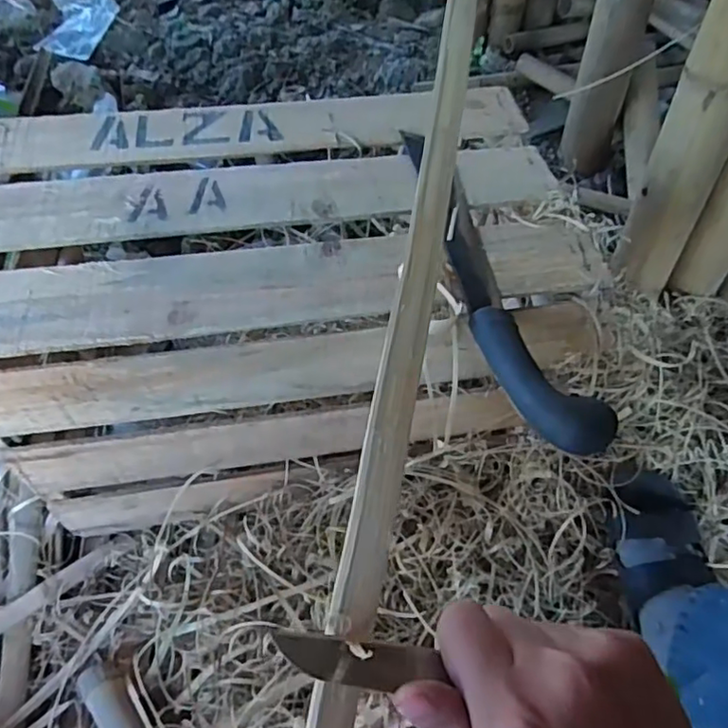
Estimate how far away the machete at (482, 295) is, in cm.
54.1
